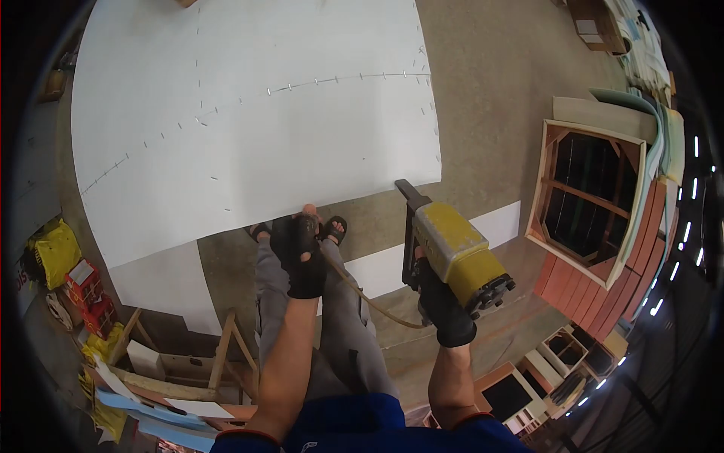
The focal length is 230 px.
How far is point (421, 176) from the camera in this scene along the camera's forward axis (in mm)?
324

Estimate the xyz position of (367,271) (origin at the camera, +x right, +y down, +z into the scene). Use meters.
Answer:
(0.001, 0.208, 1.166)

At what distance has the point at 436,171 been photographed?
327 millimetres

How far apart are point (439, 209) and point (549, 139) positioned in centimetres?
202.0

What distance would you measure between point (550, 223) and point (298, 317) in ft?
7.264

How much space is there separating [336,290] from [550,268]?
250.6 cm

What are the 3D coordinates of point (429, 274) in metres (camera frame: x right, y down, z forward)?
(0.067, 0.047, 0.241)

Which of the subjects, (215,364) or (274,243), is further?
(215,364)

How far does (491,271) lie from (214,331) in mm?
1810

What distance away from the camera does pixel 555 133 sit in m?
1.380

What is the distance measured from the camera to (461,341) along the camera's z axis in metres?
0.238

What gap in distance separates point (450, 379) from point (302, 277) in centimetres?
26.5

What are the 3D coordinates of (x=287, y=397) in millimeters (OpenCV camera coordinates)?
(-125, 262, 278)

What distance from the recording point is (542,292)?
2.245 meters

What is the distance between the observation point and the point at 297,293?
31.8cm

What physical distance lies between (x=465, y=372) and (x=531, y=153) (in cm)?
190.2

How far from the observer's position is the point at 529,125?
1.358m

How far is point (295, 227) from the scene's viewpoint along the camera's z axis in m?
0.296

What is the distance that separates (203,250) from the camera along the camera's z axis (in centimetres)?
111.3
